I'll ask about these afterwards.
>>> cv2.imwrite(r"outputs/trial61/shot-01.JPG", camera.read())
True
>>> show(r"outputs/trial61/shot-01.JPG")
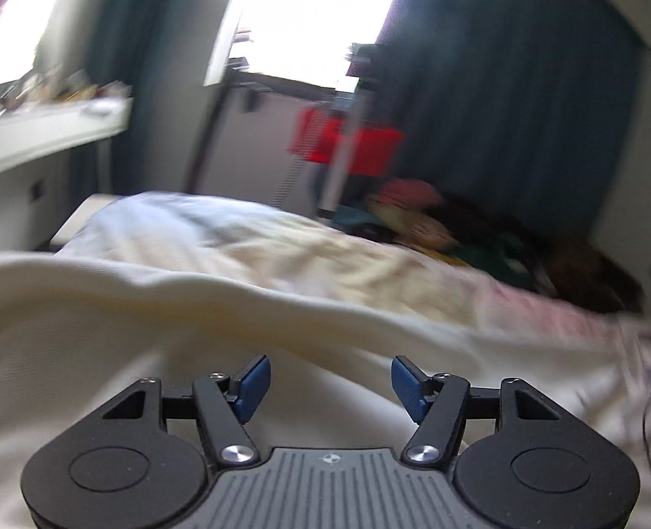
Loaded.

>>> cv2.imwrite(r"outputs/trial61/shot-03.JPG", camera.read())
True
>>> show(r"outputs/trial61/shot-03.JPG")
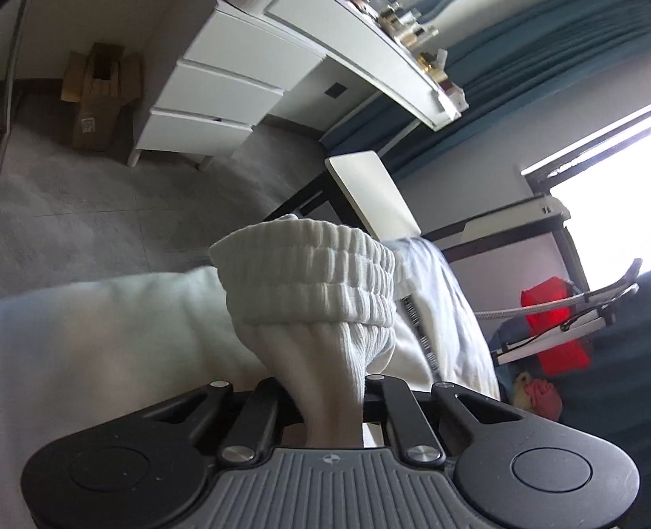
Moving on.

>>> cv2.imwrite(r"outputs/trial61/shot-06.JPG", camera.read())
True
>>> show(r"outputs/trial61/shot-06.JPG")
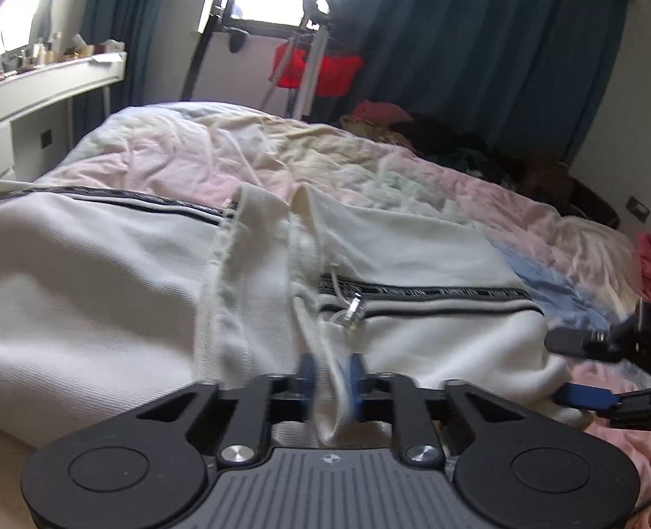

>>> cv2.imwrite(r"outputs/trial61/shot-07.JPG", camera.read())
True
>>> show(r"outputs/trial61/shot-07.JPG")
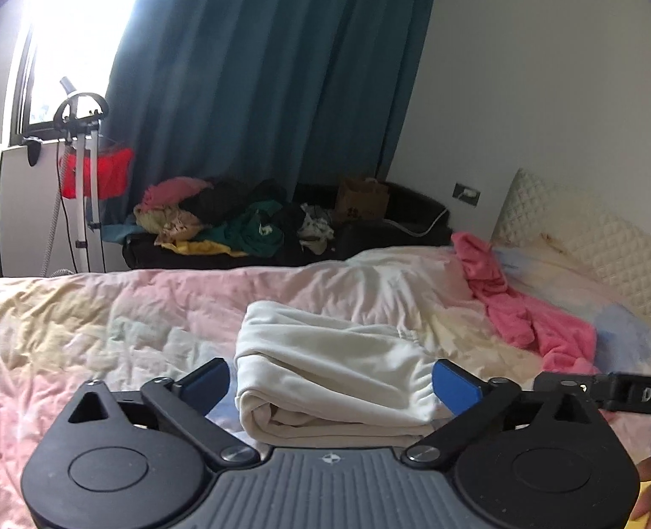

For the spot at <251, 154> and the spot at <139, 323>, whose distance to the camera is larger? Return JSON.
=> {"estimate": "spot at <251, 154>"}
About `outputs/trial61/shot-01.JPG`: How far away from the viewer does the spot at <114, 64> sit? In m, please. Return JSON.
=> {"estimate_m": 1.07}
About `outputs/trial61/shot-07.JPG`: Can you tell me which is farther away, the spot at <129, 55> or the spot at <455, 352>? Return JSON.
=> {"estimate": "spot at <129, 55>"}
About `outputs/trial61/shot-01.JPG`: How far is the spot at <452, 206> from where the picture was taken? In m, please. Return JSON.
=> {"estimate_m": 1.24}
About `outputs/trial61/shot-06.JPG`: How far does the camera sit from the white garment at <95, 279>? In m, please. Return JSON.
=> {"estimate_m": 0.16}
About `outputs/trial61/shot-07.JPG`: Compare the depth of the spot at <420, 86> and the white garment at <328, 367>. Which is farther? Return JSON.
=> {"estimate": "spot at <420, 86>"}
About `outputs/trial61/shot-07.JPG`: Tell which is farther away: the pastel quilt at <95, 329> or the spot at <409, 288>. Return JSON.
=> {"estimate": "spot at <409, 288>"}
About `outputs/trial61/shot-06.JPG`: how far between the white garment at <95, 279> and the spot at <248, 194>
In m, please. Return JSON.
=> {"estimate_m": 0.13}
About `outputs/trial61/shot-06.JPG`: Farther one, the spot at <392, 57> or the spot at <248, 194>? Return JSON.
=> {"estimate": "spot at <392, 57>"}
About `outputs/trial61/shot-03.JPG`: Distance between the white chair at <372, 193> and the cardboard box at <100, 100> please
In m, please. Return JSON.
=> {"estimate_m": 0.89}
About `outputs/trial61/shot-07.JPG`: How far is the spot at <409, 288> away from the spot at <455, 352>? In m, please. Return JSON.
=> {"estimate_m": 0.22}
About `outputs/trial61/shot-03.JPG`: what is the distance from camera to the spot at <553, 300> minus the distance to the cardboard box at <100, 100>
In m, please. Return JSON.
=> {"estimate_m": 0.25}
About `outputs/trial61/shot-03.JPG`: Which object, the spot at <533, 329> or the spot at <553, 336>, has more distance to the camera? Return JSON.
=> {"estimate": "spot at <533, 329>"}
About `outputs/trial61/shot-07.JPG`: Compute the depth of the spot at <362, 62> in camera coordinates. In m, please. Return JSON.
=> {"estimate_m": 1.62}
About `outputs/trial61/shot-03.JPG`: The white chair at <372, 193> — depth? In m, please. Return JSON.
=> {"estimate_m": 0.97}
